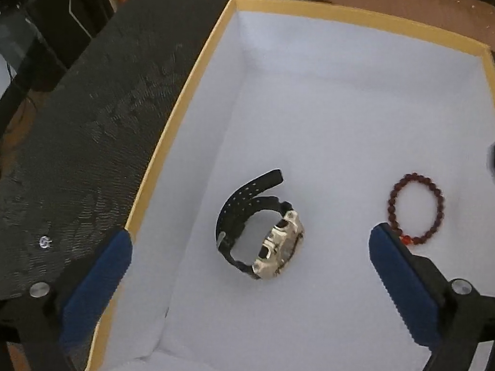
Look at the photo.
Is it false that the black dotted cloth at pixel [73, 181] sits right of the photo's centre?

yes

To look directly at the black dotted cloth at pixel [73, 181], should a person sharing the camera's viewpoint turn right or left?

left

